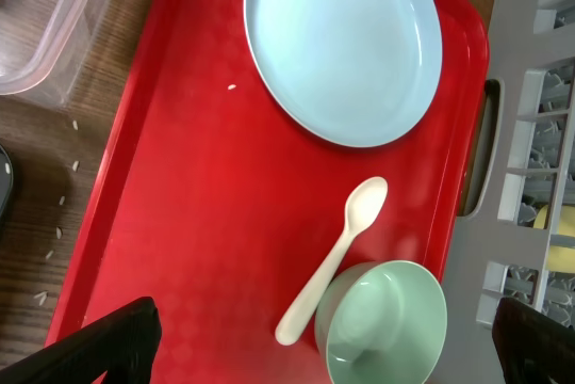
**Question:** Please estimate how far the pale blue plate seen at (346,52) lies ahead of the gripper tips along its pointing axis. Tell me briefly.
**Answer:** The pale blue plate seen at (346,52) is 0.245 meters ahead.

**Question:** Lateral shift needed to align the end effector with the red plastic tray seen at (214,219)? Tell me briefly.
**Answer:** Best guess: 0.083 meters to the left.

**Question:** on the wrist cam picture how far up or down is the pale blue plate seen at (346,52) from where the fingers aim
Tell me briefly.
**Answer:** A correction of 0.050 meters up.

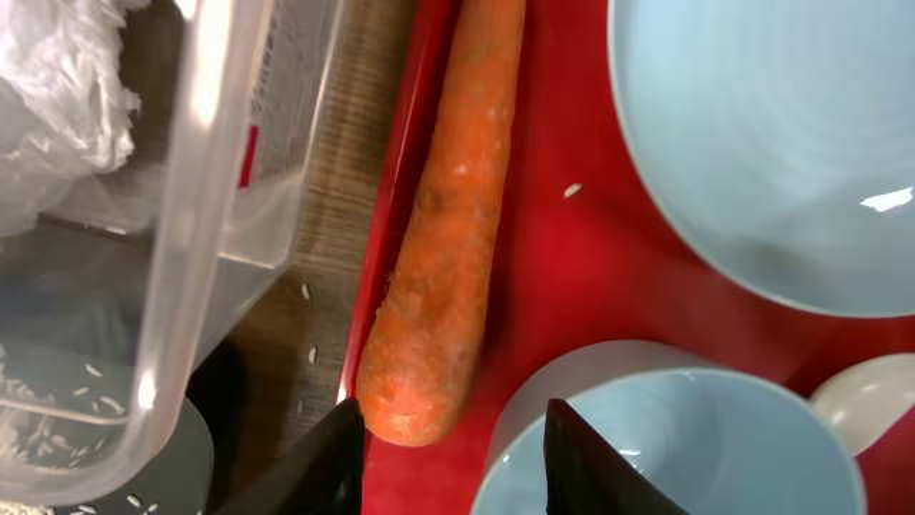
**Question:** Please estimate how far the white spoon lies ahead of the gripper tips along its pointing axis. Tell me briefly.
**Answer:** The white spoon is 0.059 meters ahead.

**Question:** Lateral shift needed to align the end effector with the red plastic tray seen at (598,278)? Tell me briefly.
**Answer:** Best guess: 0.051 meters to the right.

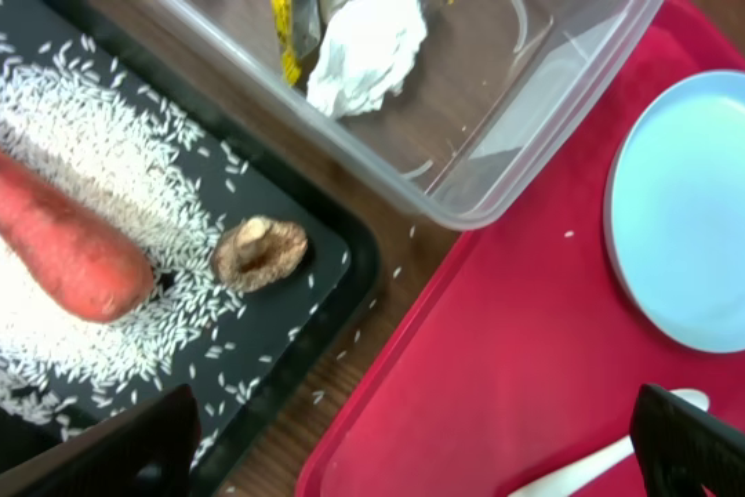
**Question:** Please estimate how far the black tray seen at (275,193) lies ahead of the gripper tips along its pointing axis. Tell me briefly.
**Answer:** The black tray is 0.159 meters ahead.

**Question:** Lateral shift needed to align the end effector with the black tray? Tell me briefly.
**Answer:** Best guess: 0.077 meters to the left.

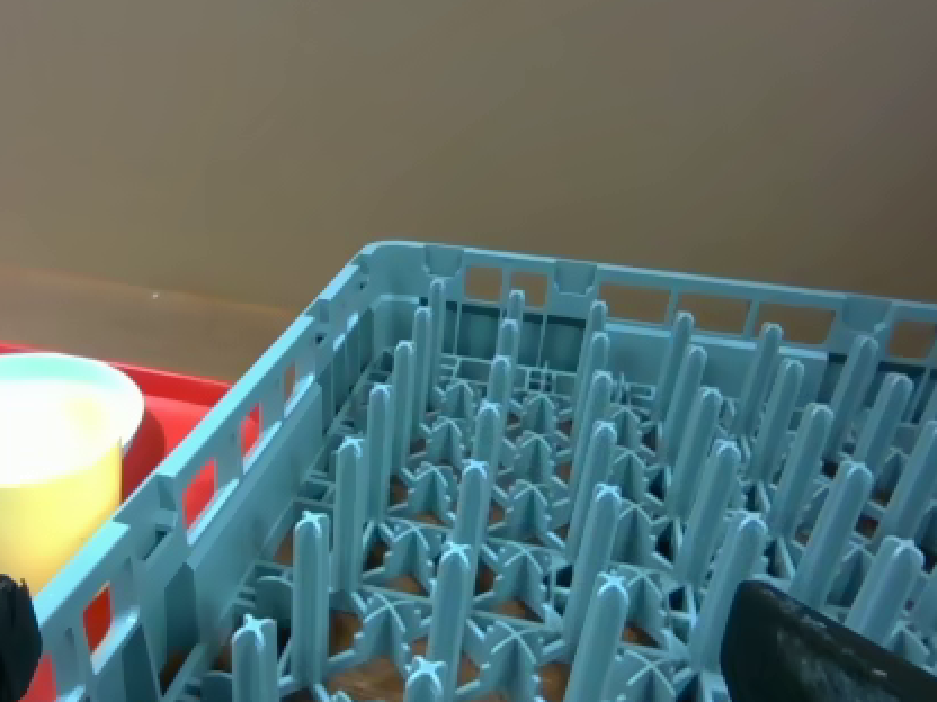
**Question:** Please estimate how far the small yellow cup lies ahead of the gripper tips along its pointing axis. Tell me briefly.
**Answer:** The small yellow cup is 0.207 meters ahead.

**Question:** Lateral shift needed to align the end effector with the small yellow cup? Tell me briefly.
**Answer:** Best guess: 0.157 meters to the left.

